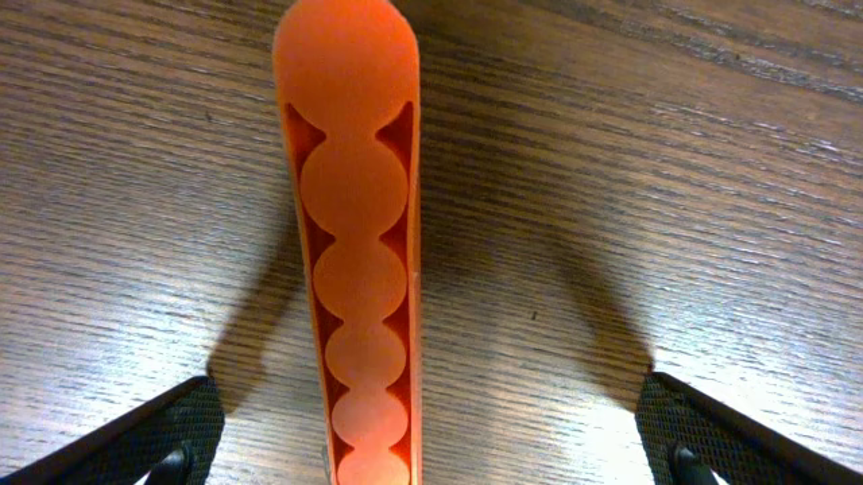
distance left right from fingers to the orange scraper located at x=345, y=53? Answer: Left: 1.0 cm
Please tell me if, in the camera image, the end effector must shift up or down to be aimed at the orange scraper located at x=345, y=53. Answer: Up
